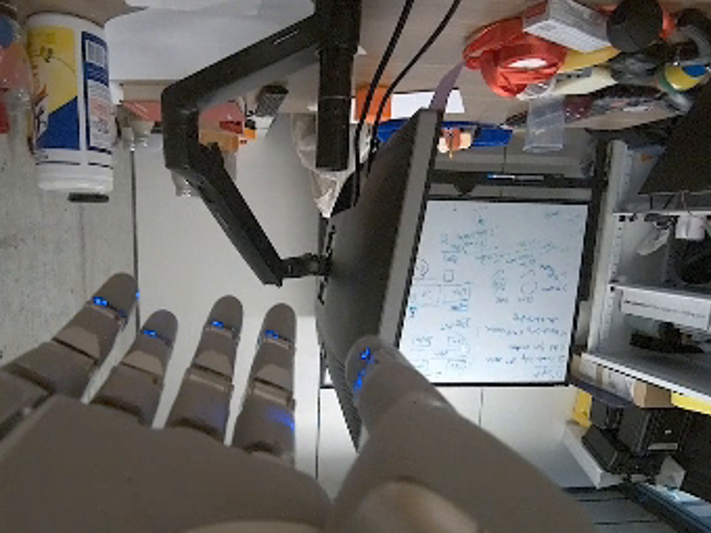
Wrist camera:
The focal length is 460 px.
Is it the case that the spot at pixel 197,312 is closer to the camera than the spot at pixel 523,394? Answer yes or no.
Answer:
yes
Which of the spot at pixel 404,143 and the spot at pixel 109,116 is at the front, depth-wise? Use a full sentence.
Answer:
Between the spot at pixel 109,116 and the spot at pixel 404,143, the nearer to the camera turns out to be the spot at pixel 404,143.
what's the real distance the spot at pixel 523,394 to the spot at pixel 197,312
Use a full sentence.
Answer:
The straight-line distance between the spot at pixel 523,394 and the spot at pixel 197,312 is 1.64 metres.
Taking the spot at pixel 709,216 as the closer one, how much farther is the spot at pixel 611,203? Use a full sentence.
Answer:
The front-to-back separation from the spot at pixel 709,216 back to the spot at pixel 611,203 is 0.32 metres.
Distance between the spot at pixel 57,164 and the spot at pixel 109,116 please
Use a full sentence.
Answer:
The spot at pixel 57,164 and the spot at pixel 109,116 are 0.10 metres apart.
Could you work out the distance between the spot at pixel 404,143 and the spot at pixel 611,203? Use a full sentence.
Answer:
Taking depth into account, the spot at pixel 404,143 and the spot at pixel 611,203 are 1.97 metres apart.
